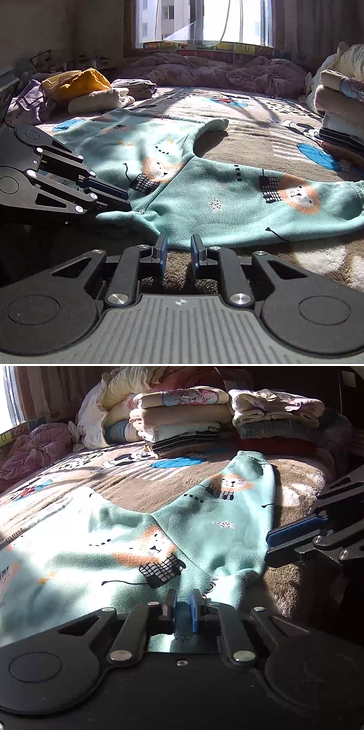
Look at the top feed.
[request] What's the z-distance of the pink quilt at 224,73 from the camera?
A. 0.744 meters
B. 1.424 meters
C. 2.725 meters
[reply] B. 1.424 meters
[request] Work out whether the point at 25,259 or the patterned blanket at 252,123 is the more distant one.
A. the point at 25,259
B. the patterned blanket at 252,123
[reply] B. the patterned blanket at 252,123
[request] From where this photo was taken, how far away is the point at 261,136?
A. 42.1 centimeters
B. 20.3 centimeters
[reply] A. 42.1 centimeters
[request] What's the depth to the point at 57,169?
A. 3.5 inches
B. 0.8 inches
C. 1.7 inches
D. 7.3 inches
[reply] D. 7.3 inches
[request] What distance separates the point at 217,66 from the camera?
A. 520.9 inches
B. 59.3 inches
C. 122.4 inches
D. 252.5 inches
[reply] B. 59.3 inches
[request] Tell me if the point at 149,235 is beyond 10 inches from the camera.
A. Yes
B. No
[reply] B. No
